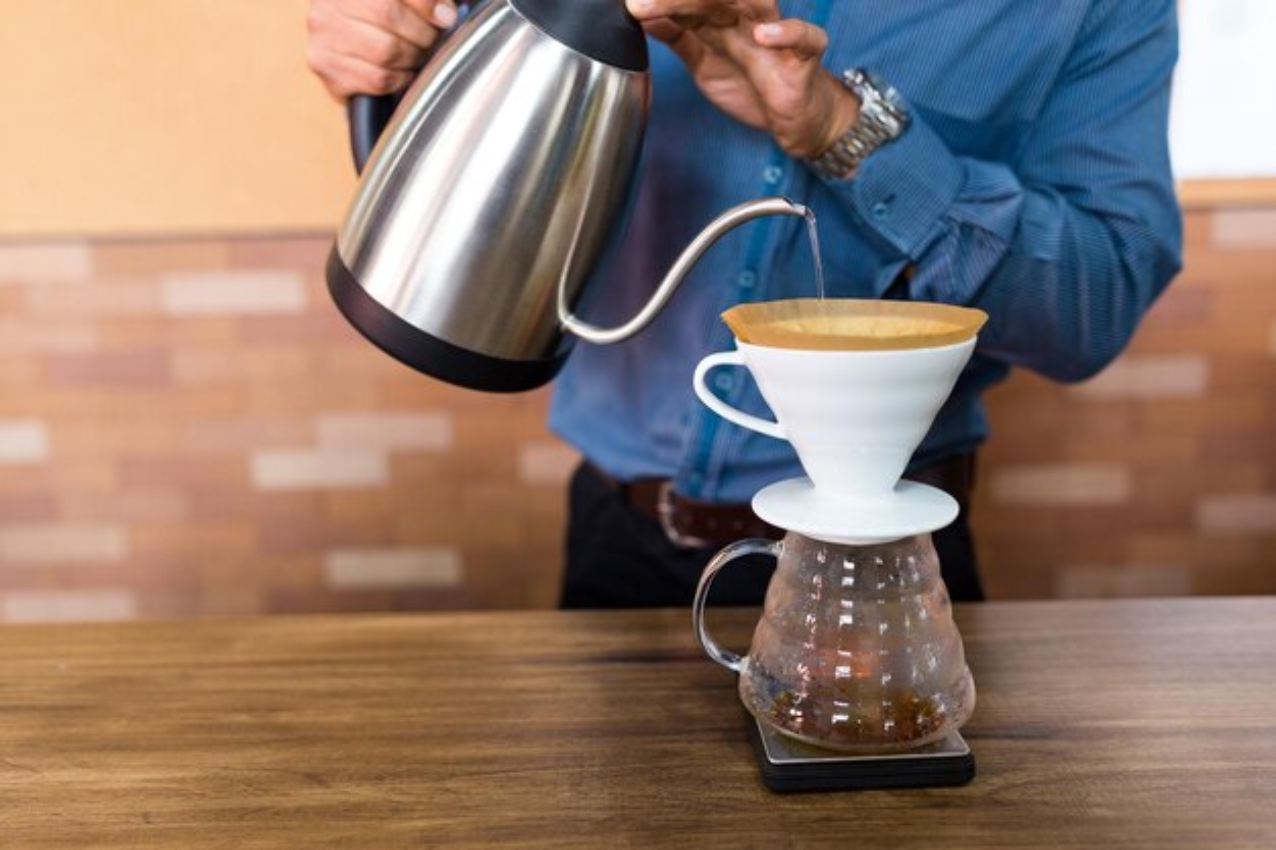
Q1. Work out whether the wristwatch near (865, 127) or the scale platform near (857, 767) is the more distant one.
A1. The wristwatch.

Q2. Work out whether the shirt cuff near (906, 190) or the coffee filter near (853, 325) is the more distant one.
A2. The shirt cuff.

Q3. Work out whether the white ceramic dripper near (846, 435) or pixel (394, 337) is the more distant one.
A3. Pixel (394, 337).

